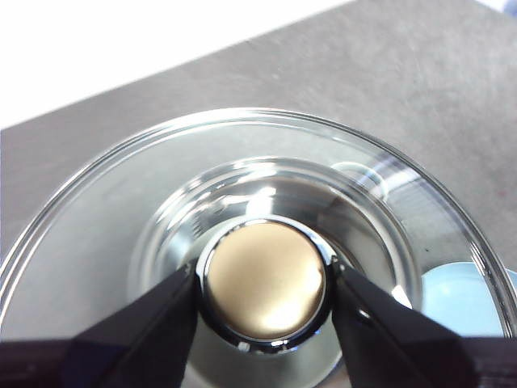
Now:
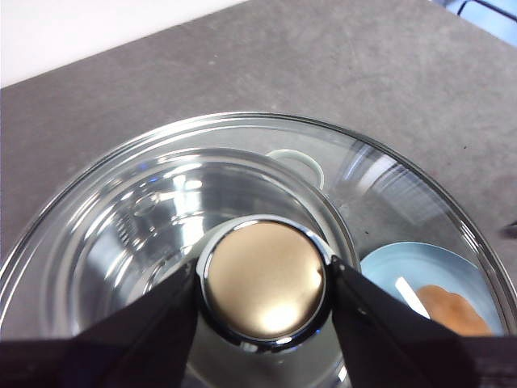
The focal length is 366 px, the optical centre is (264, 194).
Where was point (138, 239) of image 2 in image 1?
hidden
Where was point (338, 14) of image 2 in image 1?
[404, 28]
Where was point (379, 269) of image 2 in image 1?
[440, 289]
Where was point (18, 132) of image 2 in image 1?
[101, 138]
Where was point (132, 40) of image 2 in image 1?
[203, 55]
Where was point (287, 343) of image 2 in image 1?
moved
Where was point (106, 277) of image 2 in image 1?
hidden
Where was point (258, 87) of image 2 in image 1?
[321, 100]
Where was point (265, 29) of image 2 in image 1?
[328, 43]
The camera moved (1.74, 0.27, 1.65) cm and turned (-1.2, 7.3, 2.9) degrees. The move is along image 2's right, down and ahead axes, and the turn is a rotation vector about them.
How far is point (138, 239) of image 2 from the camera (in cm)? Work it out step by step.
Match in image 1: hidden, so can't triangulate
Depth by eye ≈ 18.5 cm
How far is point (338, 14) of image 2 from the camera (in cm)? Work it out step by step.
Match in image 1: (404, 28)
Lens distortion: small
With the camera's turn undone = (404, 28) rotated by (1.2, -7.3, -2.9) degrees = (345, 20)
Disparity in x = 345 - 338 = 7 px, too small to triangulate
Depth by eye ≈ 77.4 cm
